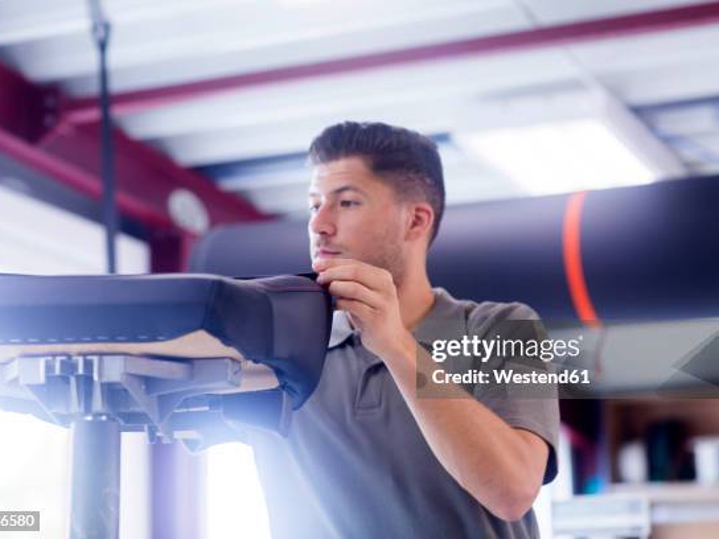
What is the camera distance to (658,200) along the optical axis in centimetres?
221

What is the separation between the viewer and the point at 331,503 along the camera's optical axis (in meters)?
1.36

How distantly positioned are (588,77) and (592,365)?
1.62 meters

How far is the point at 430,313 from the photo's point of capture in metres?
1.53

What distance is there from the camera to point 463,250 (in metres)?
2.30

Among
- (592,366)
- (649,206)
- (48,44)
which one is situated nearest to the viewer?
(592,366)

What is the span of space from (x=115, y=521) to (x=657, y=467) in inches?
196

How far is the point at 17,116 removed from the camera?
2.87 meters

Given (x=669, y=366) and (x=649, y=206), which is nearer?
(x=669, y=366)

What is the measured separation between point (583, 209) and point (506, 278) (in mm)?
203

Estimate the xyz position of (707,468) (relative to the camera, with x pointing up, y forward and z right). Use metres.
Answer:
(-0.92, 5.32, 1.61)

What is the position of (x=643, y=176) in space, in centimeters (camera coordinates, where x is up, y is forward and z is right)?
(26, 319, 79)

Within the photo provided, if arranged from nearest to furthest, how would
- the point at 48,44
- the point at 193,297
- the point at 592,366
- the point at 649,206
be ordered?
the point at 193,297, the point at 592,366, the point at 649,206, the point at 48,44

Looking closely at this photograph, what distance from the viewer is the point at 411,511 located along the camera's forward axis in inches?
52.4

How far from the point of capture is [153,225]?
3.48 meters

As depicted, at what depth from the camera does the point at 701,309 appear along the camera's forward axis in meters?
2.18

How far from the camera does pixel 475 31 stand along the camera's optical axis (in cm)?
272

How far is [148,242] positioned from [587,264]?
5.59 feet

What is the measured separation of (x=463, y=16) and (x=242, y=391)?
1836mm

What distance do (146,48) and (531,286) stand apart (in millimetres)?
1124

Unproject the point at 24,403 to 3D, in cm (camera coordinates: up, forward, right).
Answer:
(-12, 100, -30)

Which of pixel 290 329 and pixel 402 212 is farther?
pixel 402 212
